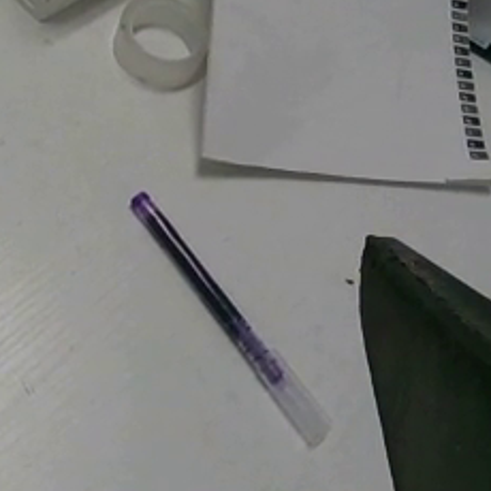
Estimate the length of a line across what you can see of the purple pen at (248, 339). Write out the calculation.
Physical size ≈ 14.5 cm
Endpoints: (139, 194), (324, 439)
Size in pixels = √((324 − 139)² + (439 − 194)²) = 307 px
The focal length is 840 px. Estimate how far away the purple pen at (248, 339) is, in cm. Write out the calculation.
Depth = focal length × physical size ÷ size in pixels = 840 × 14.5 ÷ 307 = 39.7 cm
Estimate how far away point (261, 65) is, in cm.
45.2
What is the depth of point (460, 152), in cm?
49.6
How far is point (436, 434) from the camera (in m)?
0.105
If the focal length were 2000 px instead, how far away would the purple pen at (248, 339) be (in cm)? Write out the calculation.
Depth = focal length × physical size ÷ size in pixels = 2000 × 14.5 ÷ 307 = 94.5 cm
